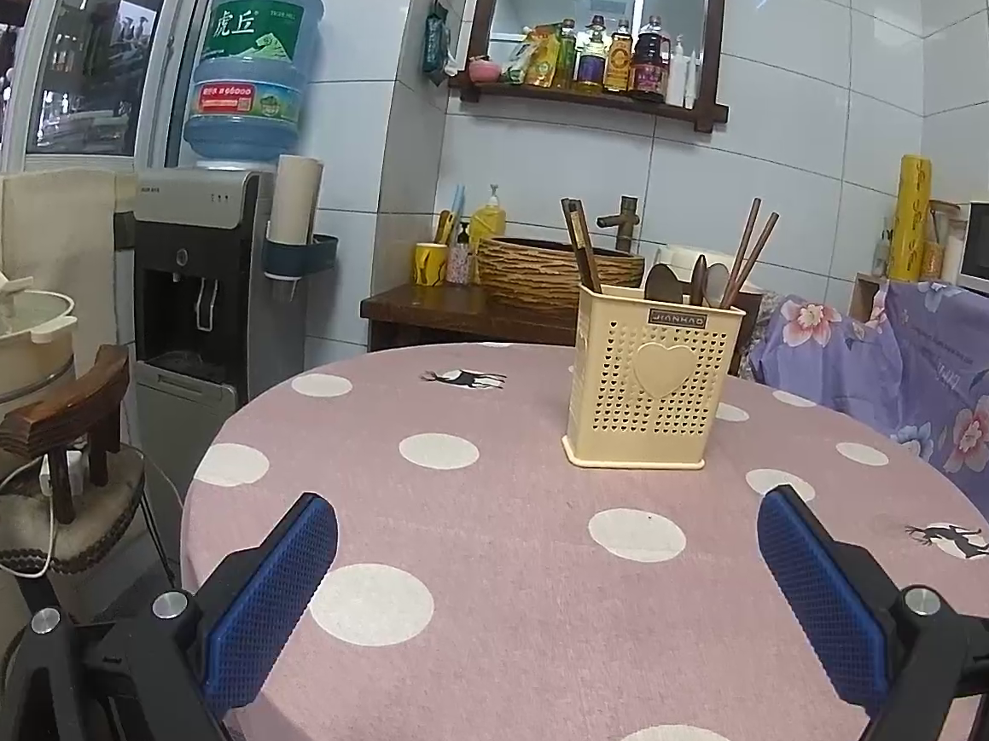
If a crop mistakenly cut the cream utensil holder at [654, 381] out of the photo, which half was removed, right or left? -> right
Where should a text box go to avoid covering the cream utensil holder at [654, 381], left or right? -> left
